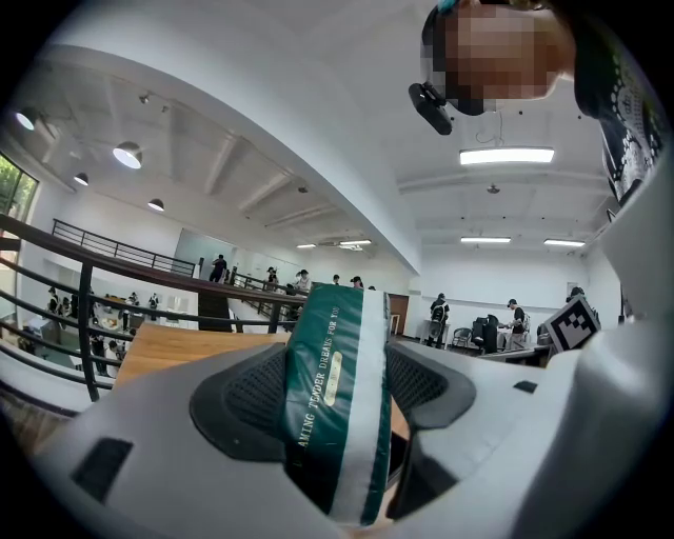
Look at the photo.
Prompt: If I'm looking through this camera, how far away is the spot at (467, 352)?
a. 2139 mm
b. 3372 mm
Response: b. 3372 mm

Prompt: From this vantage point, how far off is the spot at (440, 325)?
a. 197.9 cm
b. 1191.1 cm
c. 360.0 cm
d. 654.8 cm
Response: c. 360.0 cm

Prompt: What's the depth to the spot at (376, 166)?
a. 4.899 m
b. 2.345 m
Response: b. 2.345 m

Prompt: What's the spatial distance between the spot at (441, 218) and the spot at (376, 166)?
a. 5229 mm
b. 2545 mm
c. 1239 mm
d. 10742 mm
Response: b. 2545 mm

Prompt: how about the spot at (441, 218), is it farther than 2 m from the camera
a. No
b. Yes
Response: b. Yes

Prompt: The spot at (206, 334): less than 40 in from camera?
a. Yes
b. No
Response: a. Yes

